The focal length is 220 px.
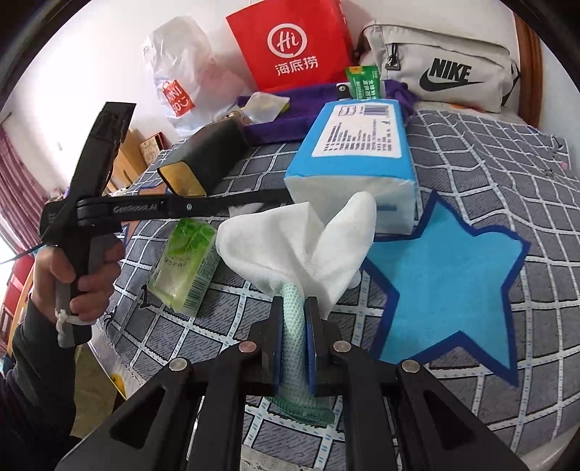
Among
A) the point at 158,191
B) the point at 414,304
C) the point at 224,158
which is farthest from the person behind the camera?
the point at 158,191

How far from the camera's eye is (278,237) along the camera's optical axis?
0.415 feet

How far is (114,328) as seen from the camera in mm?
176

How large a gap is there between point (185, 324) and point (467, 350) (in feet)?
0.669

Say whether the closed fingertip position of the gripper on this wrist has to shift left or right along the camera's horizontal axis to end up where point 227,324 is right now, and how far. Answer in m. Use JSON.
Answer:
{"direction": "left", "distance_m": 0.051}

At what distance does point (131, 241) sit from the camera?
27.0 centimetres

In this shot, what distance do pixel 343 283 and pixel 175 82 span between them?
546 mm

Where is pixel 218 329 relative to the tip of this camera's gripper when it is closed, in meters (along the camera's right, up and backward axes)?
(-0.058, -0.026, -0.023)

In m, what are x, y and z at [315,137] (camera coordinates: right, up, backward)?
(0.018, 0.091, -0.170)

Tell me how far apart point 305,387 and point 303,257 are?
0.226 ft

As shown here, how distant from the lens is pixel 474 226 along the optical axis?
0.135m

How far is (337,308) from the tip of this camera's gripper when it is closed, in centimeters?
2.8

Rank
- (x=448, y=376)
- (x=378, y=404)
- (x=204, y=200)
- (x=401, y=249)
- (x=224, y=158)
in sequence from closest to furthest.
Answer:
1. (x=378, y=404)
2. (x=448, y=376)
3. (x=401, y=249)
4. (x=204, y=200)
5. (x=224, y=158)

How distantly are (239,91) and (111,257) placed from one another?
480mm

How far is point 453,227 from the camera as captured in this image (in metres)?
0.143

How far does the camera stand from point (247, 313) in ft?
0.507

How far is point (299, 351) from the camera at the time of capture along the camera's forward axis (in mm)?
88

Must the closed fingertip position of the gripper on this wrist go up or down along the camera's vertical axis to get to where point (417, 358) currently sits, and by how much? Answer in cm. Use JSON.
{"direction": "down", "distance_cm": 2.6}

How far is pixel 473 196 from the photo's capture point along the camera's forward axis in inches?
6.00

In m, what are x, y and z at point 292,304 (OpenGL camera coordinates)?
(-0.001, -0.028, -0.105)

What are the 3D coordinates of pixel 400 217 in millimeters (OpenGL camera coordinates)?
(75, 20, -144)

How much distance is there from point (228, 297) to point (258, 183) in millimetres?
144

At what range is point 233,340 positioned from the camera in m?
0.144

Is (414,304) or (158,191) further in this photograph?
(158,191)

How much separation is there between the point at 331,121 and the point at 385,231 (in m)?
0.115

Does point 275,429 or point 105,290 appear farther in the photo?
point 105,290

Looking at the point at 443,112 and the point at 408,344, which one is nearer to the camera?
the point at 408,344
